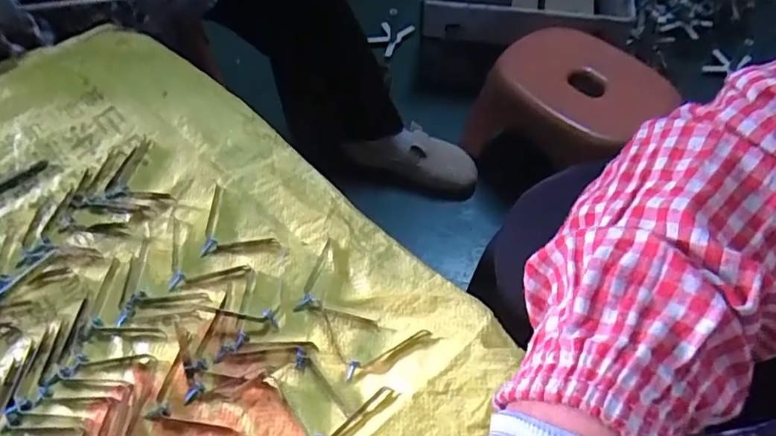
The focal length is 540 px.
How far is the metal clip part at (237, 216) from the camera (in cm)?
41.2
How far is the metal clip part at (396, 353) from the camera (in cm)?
34.4
